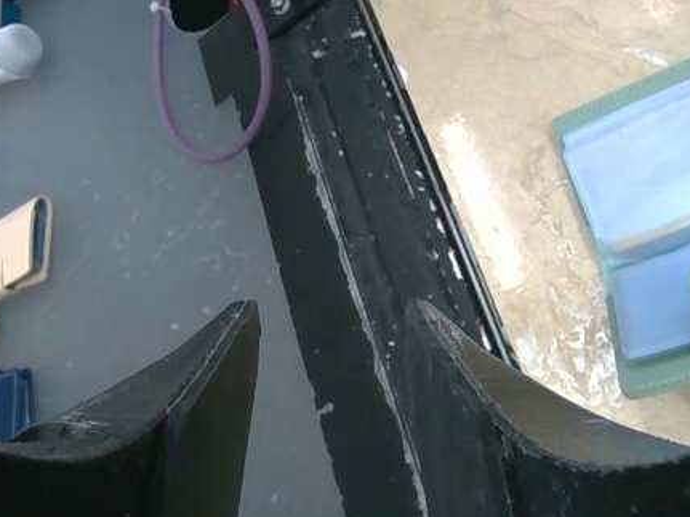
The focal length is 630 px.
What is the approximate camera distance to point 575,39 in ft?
1.065

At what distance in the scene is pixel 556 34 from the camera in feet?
1.085

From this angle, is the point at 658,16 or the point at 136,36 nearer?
the point at 658,16

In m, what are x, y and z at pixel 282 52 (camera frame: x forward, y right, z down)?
(0.433, -0.043, -0.144)

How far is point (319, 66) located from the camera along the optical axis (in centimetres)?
41.4

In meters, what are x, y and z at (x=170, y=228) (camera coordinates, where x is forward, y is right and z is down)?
(0.465, -0.130, -0.023)

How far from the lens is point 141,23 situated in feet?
1.736

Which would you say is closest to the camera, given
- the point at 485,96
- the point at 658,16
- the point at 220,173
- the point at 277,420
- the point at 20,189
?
the point at 658,16

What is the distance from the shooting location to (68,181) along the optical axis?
1.808 feet

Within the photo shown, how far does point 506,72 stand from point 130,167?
12.15 inches

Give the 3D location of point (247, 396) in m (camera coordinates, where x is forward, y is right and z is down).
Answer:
(0.132, -0.020, 0.029)

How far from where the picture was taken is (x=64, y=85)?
579 mm

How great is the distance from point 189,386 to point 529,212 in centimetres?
26.6

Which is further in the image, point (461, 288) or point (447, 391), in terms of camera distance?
point (461, 288)

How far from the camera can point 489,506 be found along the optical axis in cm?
7.3

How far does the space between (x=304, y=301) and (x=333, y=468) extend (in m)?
0.098

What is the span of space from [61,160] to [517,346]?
1.447 feet

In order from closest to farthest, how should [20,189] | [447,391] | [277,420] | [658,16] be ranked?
[447,391] → [658,16] → [277,420] → [20,189]

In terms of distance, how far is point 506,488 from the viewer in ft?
0.214

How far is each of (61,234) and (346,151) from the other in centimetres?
29.4

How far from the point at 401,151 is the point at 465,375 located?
11.19 inches

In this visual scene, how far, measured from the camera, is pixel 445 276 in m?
0.343

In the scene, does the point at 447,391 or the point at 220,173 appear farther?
the point at 220,173
